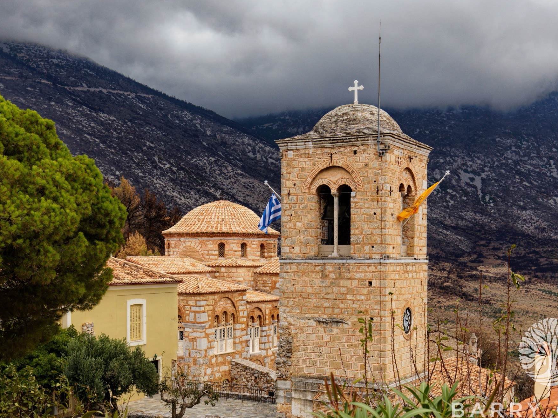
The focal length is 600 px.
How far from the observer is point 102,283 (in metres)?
11.2

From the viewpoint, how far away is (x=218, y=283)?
26.3 m

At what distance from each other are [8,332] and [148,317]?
1232cm

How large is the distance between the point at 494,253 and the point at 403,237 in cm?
5547

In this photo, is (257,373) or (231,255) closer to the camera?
(257,373)

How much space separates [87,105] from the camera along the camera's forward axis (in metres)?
76.3

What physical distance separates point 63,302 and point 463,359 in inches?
271

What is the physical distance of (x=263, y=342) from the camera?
2848 centimetres

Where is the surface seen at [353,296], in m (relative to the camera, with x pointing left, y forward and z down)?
(-1.92, 15.37, 2.27)

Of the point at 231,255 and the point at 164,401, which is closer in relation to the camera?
the point at 164,401

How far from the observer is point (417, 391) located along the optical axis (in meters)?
3.37

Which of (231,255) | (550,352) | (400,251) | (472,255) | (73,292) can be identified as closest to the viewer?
(73,292)

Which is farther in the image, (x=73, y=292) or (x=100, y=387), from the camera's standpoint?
(x=100, y=387)

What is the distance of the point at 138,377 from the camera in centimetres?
1796

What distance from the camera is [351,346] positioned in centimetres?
1518

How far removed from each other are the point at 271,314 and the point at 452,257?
40924mm

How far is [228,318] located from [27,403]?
17.1 metres

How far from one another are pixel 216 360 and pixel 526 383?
44.3ft

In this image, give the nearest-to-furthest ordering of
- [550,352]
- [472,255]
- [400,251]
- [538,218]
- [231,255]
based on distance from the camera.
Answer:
[550,352] < [400,251] < [231,255] < [472,255] < [538,218]

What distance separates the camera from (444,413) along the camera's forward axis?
312 centimetres

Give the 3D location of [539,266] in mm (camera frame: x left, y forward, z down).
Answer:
(-26788, 61451, 5921)

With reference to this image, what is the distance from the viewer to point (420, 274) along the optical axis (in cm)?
1687

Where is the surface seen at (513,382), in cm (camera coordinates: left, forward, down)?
(-370, 942, 274)
